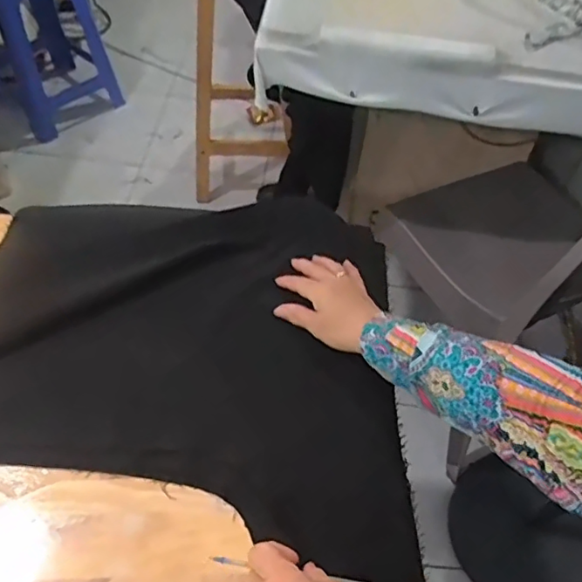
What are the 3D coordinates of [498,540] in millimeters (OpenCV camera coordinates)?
(429, 514, 1065)

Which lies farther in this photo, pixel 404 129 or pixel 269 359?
pixel 404 129

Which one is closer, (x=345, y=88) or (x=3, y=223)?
(x=3, y=223)

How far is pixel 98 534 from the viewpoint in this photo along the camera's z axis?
0.460 metres

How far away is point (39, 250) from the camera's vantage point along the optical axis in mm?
636

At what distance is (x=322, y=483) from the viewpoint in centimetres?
47.2

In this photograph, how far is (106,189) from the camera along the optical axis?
5.946ft

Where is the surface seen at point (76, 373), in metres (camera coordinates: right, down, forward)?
(-0.201, 0.080, 0.539)

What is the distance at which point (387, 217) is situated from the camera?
1.177 meters

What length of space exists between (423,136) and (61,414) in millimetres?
1194

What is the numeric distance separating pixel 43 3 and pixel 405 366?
6.764ft

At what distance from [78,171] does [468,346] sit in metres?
1.654

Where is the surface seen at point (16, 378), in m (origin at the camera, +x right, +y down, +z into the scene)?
(-0.258, 0.085, 0.543)

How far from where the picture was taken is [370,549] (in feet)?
1.454

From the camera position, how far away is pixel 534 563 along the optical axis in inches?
40.27

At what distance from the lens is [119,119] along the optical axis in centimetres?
206.3

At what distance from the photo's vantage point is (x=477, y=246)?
1.121 meters

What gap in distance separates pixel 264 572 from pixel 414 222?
2.843 ft

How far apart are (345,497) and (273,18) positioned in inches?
30.82

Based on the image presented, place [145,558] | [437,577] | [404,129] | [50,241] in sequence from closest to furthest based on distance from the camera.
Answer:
[145,558]
[50,241]
[437,577]
[404,129]

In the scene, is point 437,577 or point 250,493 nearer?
point 250,493

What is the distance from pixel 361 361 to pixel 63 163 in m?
1.604

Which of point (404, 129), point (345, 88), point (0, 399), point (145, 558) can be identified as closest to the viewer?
point (145, 558)
